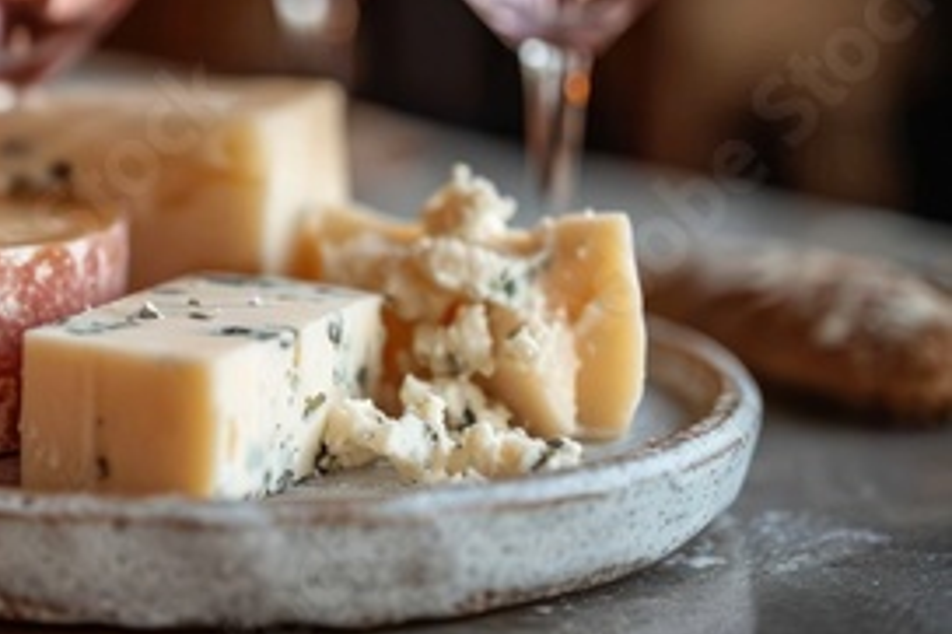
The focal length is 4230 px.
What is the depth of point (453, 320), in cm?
92.5
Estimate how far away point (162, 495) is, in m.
0.845
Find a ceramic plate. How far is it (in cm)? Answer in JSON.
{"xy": [204, 541], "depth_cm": 83.2}
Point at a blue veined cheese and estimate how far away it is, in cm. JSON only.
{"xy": [173, 162], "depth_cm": 97.7}
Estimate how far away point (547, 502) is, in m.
0.852
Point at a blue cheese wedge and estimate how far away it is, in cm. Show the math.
Pixel: (194, 387)
Edges: (22, 429), (379, 341)
Size in the image = √((379 - 22)² + (429 - 341)²) = 368 px
Real size ≈ 7.4 cm
Distance from the camera = focal length × real size / size in the image = 4230 × 7.4 / 368 = 85.1 cm
